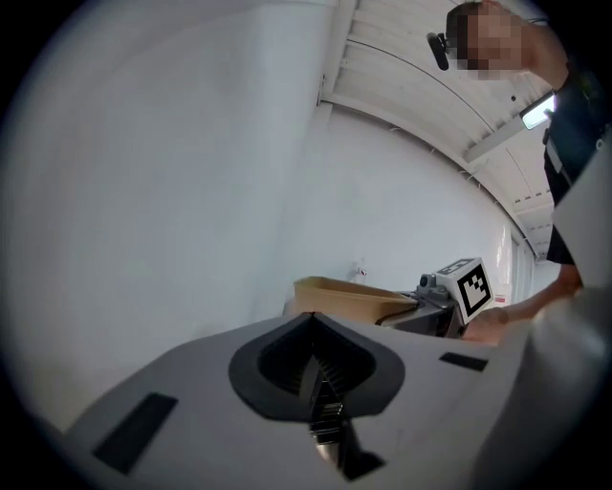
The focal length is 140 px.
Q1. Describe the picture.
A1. A fisheye view from a gripper shows a person in a dark shirt leaning in at the right, holding a device, in a room with white walls and a white ceiling.

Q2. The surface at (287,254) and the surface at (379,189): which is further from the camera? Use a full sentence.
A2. In this photo, of the surface at (287,254) and the surface at (379,189), the more distant one is the surface at (379,189).

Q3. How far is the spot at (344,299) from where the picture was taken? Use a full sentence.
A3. Measured from the camera, the spot at (344,299) is 5.9 inches away.

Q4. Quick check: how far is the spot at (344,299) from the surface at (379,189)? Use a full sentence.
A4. The distance of the spot at (344,299) from the surface at (379,189) is about 46.9 inches.

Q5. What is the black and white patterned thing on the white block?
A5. A square fiducial marker

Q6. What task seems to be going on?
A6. A person seems to be operating a hand-held gripper device, though the exact task isn't clear.

